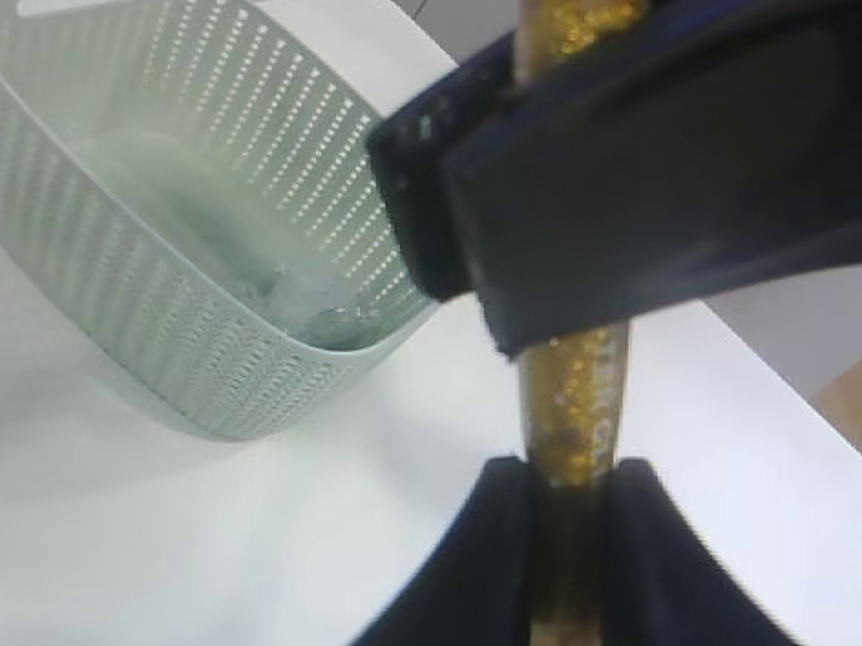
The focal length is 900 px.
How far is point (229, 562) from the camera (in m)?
0.366
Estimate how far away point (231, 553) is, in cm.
36.9
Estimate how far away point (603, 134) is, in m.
0.090
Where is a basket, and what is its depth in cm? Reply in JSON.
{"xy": [167, 159], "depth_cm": 48.6}
